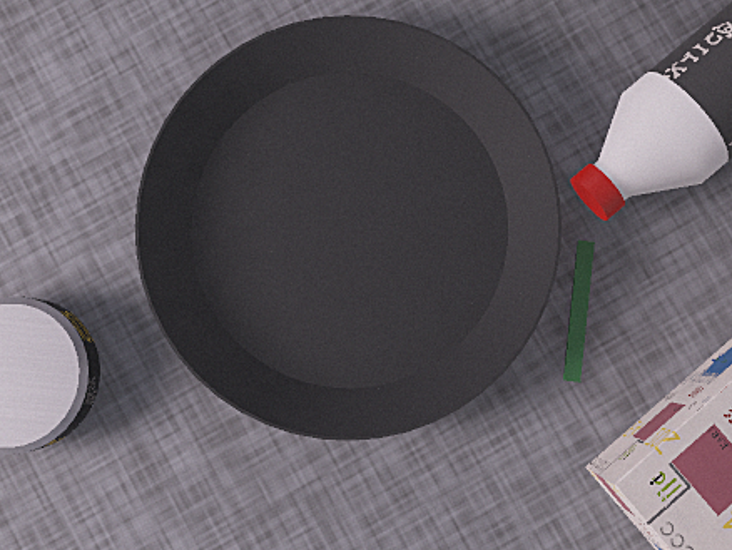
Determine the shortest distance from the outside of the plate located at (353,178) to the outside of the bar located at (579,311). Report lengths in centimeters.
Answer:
2.9
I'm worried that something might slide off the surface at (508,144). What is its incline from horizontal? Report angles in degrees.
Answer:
46
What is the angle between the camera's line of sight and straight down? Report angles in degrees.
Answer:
4
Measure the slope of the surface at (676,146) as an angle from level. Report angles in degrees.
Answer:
33
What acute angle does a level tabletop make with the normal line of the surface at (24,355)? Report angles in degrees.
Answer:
90
